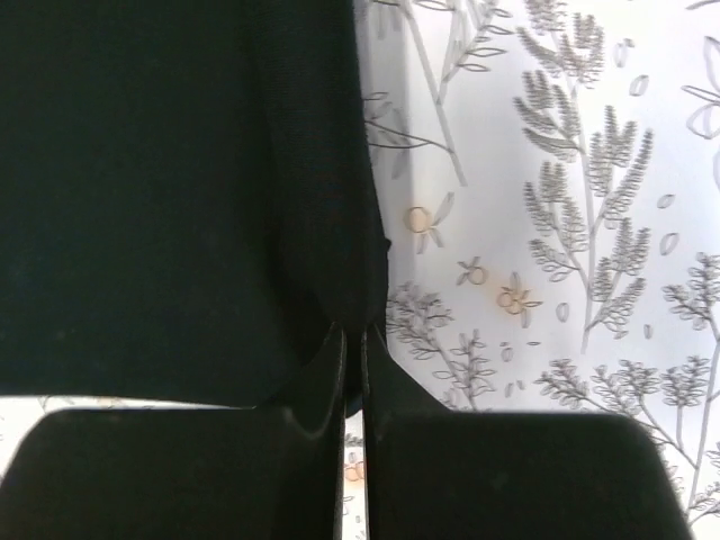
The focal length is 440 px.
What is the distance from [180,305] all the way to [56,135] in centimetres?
7.7

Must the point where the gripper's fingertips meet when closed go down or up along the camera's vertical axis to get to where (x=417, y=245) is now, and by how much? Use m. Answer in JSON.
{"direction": "up", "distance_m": 0.029}

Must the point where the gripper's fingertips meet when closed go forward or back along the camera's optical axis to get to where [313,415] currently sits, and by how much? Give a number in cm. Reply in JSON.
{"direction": "back", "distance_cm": 7.5}

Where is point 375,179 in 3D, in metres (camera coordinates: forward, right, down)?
(0.146, 0.005, -0.032)

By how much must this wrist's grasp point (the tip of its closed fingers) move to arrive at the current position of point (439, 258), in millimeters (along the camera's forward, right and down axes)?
(1, 28, -25)

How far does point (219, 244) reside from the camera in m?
0.164

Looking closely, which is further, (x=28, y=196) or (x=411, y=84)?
(x=28, y=196)

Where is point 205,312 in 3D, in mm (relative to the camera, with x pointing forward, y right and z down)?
(173, -61, 15)

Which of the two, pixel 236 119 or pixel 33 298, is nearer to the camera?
pixel 236 119

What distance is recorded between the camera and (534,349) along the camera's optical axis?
152 millimetres

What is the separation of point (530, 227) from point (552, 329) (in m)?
0.036

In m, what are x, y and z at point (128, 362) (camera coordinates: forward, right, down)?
(0.188, -0.099, 0.038)

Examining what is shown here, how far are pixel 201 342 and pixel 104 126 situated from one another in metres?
0.088

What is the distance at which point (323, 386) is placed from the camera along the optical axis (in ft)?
0.298

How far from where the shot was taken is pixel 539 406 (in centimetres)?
15.8

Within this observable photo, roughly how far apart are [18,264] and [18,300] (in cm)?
1.8

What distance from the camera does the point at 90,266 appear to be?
17.8 cm

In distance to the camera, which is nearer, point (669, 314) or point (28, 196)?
point (669, 314)

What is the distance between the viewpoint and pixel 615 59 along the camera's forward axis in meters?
0.123

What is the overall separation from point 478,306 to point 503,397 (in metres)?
0.036

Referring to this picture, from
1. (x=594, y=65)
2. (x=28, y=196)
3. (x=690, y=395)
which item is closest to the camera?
(x=594, y=65)

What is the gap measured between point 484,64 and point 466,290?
0.071 metres

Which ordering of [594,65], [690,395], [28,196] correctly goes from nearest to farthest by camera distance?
[594,65] < [690,395] < [28,196]

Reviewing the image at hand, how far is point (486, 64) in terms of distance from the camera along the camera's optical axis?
0.130 metres

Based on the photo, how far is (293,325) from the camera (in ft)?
0.548

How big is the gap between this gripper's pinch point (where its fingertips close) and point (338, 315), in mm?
9

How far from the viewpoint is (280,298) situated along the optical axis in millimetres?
165
